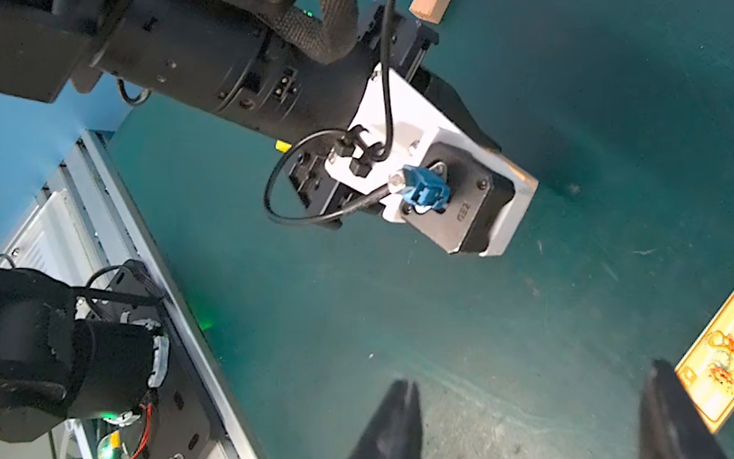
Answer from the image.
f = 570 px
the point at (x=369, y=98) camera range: 26 cm
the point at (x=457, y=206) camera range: 23 cm
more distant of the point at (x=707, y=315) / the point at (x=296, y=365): the point at (x=296, y=365)
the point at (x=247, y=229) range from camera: 54 cm
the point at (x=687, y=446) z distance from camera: 8 cm
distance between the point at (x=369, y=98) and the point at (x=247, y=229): 30 cm
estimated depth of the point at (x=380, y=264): 44 cm
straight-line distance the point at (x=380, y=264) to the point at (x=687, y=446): 36 cm
